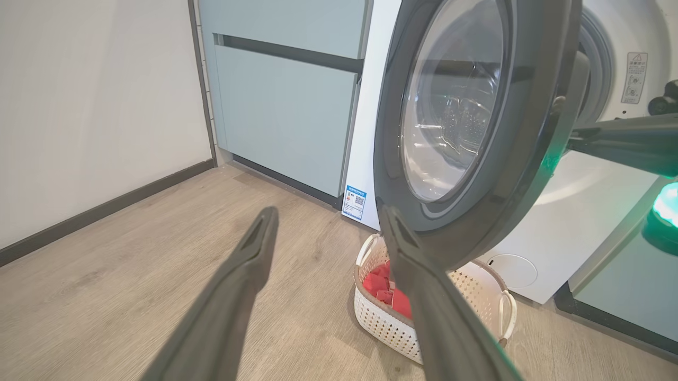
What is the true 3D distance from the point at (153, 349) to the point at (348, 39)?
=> 78.0 centimetres
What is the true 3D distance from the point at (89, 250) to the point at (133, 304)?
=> 26.9 centimetres
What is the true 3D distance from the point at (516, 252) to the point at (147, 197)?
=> 114.5 centimetres
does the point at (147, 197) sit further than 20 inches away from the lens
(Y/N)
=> Y
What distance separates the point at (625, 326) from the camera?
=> 57.4 centimetres
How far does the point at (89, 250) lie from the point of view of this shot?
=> 70.0 centimetres
